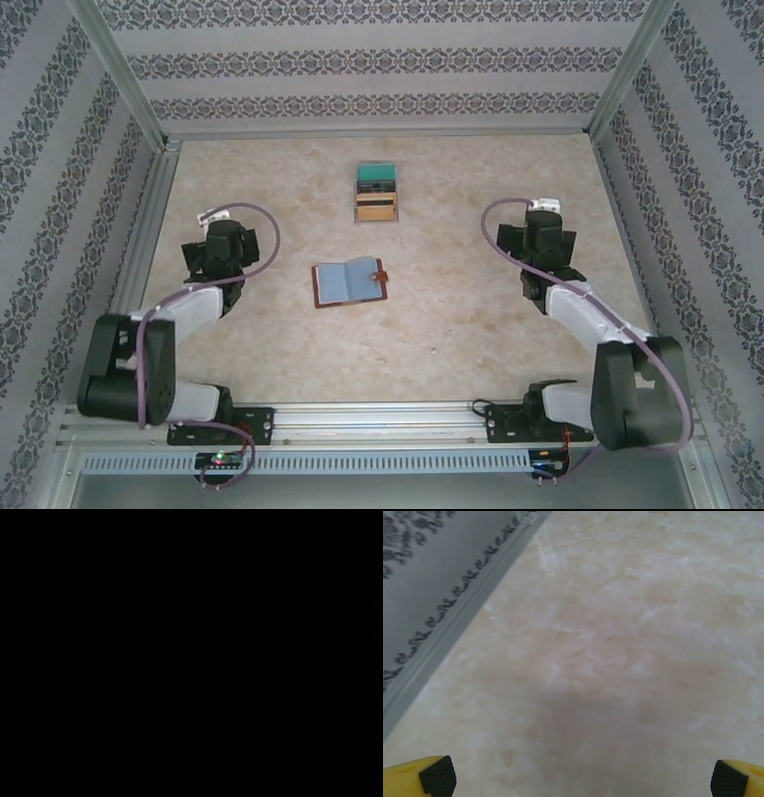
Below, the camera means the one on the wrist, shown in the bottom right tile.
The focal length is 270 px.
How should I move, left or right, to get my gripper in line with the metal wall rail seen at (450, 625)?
Left, that's it.

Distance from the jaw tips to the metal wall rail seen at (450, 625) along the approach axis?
Roughly 0.216 metres.

